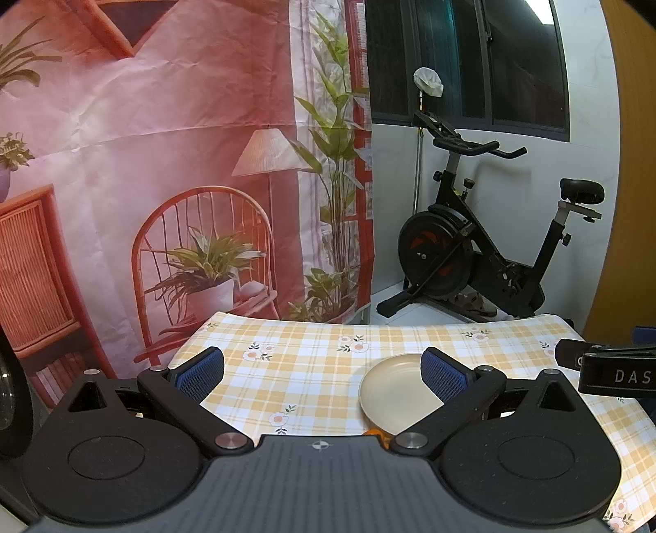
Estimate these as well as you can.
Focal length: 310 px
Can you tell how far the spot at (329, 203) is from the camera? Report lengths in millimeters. 1001 millimeters
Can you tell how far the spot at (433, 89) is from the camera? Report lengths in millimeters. 1475 millimeters
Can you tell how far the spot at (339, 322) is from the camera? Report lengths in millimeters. 1189 millimeters
